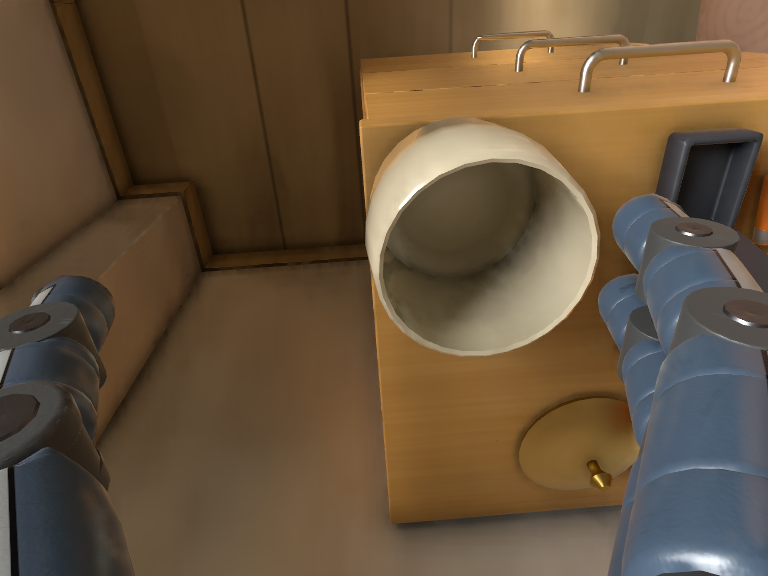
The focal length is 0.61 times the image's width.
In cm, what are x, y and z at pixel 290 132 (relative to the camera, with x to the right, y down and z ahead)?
(-19.4, -32.2, 98.8)

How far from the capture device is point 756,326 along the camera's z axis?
0.068 metres

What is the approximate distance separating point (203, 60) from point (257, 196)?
0.280 m

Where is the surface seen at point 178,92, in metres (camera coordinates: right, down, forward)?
(-0.405, -0.385, 0.940)

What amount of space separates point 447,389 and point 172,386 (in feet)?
1.619

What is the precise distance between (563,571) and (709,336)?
0.482 m

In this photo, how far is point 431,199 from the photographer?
1.044 ft

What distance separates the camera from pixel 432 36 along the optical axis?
915 mm

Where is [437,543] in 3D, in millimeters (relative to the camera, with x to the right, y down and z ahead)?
(54, 259, 484)

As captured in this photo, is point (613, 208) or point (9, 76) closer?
point (613, 208)

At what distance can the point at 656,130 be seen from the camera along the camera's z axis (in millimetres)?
308

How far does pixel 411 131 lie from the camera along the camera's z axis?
300mm

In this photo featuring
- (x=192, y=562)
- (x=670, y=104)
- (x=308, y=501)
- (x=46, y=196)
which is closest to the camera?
(x=670, y=104)

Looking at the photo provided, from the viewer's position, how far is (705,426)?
0.175 feet

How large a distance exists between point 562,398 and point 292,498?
1.049 ft

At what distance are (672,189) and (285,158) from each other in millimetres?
836

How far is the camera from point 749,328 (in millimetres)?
68

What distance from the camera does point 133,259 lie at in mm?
760

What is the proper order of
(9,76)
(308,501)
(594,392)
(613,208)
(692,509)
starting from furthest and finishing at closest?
(9,76) > (308,501) > (594,392) > (613,208) > (692,509)

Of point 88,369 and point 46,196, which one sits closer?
point 88,369

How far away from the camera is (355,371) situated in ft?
2.388

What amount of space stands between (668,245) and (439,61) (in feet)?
2.312

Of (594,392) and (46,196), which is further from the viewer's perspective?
(46,196)
